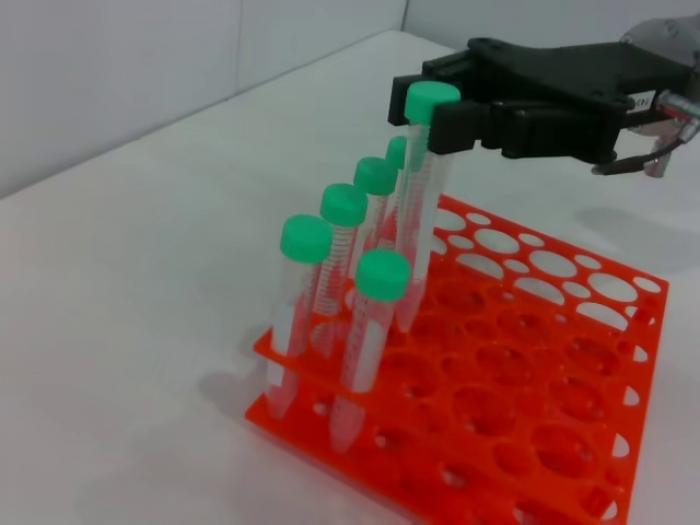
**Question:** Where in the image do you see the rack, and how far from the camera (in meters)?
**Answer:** 525,439, 0.28 meters

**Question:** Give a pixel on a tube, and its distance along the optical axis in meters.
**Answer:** 416,234, 0.30 meters

